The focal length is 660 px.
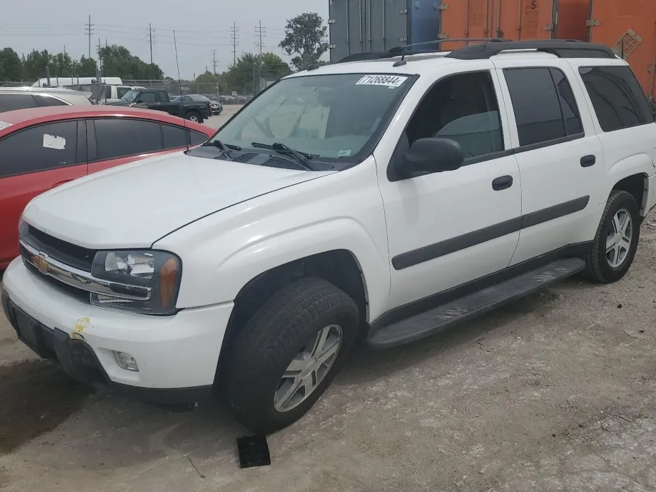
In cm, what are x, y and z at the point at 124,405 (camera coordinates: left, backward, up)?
(111, -360, -87)

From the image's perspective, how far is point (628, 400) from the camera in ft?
11.8

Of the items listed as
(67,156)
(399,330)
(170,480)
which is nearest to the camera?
(170,480)

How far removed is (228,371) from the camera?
3018 millimetres

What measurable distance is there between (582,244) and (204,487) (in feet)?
11.2

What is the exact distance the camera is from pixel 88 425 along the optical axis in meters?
3.41

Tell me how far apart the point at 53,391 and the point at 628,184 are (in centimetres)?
454

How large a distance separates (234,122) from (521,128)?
1919 mm

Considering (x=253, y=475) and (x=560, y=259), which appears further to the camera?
(x=560, y=259)

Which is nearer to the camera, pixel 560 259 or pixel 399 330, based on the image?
pixel 399 330

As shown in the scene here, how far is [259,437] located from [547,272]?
2474 millimetres

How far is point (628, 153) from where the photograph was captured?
516cm

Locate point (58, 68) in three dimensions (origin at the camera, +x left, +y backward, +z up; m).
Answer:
(28.67, -70.23, 18.92)

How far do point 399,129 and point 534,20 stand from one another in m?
8.75

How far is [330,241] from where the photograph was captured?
3180 millimetres

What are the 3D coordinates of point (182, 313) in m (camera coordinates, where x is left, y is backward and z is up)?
(0.62, -2.79, -0.29)

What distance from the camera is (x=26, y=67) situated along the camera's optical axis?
6862 centimetres

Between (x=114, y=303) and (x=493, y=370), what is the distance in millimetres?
2264

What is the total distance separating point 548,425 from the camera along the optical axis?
10.9ft

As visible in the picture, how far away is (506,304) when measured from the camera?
4.27 metres

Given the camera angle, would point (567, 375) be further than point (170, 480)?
Yes

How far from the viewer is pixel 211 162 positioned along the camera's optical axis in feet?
12.7

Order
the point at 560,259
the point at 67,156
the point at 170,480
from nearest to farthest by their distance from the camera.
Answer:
the point at 170,480 < the point at 560,259 < the point at 67,156
